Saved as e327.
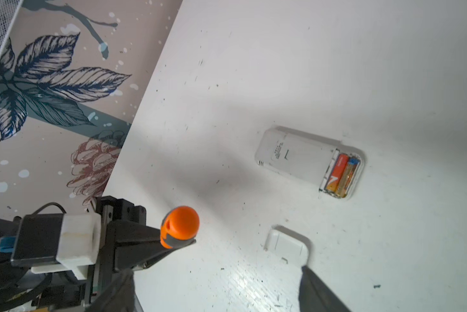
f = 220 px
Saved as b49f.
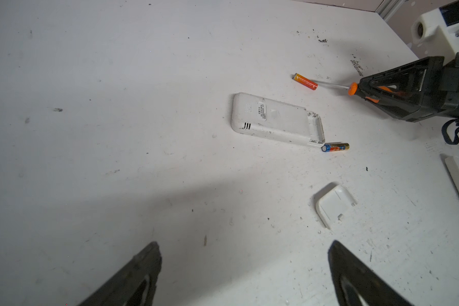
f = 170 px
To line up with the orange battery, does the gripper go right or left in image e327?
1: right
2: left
1
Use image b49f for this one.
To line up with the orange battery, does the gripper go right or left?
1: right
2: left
1
